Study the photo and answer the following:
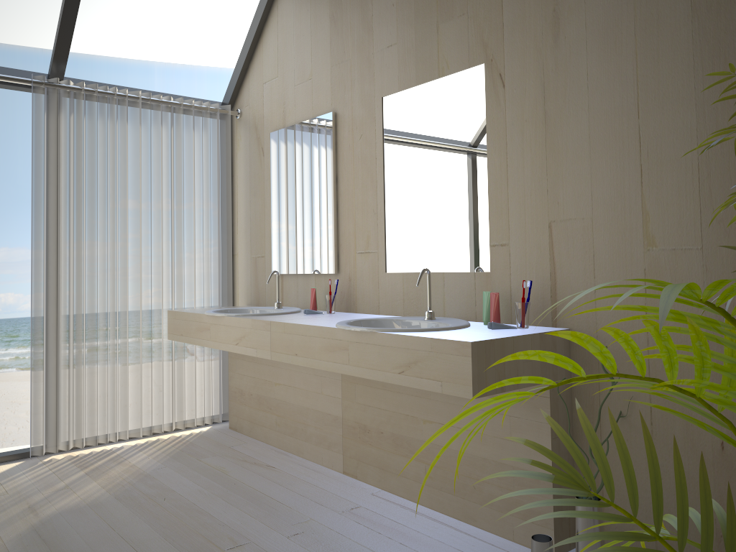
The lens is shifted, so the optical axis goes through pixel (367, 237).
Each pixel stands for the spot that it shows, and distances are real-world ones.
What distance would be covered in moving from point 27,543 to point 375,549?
131 centimetres

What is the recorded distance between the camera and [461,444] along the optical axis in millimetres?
2521

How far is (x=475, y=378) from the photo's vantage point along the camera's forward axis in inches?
77.6

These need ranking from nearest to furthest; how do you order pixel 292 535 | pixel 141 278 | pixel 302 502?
pixel 292 535, pixel 302 502, pixel 141 278

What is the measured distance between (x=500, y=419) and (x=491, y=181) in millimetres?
932

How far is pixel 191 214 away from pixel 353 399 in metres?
1.70

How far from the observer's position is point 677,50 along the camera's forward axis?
2.02 meters

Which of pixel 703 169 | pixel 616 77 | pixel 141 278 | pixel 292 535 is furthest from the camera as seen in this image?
pixel 141 278

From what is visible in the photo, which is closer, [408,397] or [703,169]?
[703,169]

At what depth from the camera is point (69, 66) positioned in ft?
42.8

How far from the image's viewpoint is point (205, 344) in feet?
11.2

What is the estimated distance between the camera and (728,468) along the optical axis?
6.18 ft

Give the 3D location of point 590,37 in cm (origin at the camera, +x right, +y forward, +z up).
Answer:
(79, 225, 71)

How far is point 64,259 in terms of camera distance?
11.7ft

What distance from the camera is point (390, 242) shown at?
308 centimetres

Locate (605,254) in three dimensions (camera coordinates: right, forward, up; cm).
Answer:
(82, 220, -6)

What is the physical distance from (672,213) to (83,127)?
3095 mm

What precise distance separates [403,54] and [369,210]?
0.77 m

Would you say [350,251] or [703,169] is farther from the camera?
[350,251]

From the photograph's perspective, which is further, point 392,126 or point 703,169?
point 392,126

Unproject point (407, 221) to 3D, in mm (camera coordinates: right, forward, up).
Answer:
(184, 2987, 79)

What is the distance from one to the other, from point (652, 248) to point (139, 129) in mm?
2981

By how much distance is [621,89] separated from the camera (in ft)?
7.09
